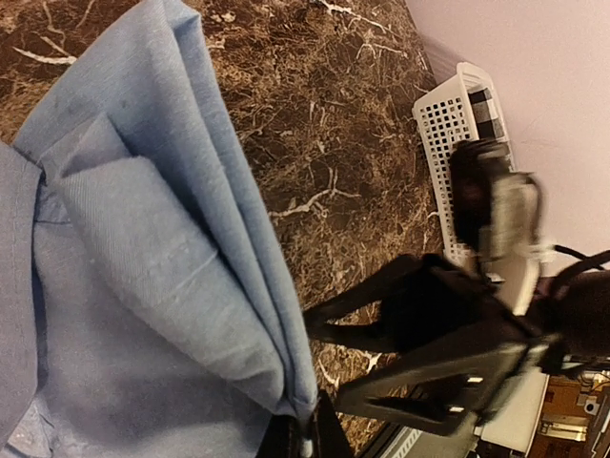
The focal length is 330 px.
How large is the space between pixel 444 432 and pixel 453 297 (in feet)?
0.242

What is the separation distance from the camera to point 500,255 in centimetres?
13.9

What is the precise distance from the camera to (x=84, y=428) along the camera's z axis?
4.28 inches

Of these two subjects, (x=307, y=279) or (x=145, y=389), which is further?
(x=307, y=279)

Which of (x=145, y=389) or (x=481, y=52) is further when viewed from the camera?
(x=481, y=52)

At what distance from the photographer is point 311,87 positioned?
1.084 feet

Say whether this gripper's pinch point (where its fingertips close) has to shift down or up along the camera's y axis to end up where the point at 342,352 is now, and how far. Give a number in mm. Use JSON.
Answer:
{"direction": "down", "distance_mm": 82}

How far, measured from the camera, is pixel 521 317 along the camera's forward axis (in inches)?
5.43

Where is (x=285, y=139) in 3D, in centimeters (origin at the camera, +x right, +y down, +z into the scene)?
(-1.1, -8.6, 30.4)

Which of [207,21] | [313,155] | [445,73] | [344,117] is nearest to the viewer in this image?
[207,21]

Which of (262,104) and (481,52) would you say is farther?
(481,52)

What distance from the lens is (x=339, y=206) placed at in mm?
350

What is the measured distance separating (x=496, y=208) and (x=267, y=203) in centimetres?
19.7

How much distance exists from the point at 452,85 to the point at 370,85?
0.120 meters

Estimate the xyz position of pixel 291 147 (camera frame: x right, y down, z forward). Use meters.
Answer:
(-0.005, -0.080, 0.309)

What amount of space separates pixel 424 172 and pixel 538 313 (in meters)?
0.355

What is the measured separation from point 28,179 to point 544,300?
0.991ft

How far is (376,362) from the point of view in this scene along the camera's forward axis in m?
0.386

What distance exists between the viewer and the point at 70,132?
0.112 metres

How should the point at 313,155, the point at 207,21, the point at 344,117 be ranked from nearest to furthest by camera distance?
the point at 207,21 < the point at 313,155 < the point at 344,117

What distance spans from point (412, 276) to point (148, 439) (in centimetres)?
16.2

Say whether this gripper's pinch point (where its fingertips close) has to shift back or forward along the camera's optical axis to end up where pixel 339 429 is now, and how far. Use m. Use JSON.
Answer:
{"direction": "back", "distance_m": 0.024}

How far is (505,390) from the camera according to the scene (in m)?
0.127

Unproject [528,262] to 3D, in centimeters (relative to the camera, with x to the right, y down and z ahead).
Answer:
(11.8, 1.7, 13.7)

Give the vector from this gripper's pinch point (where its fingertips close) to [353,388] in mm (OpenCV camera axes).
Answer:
(20, 10, 28)

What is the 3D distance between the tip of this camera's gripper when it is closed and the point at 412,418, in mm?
74

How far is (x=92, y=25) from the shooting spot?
18.3 cm
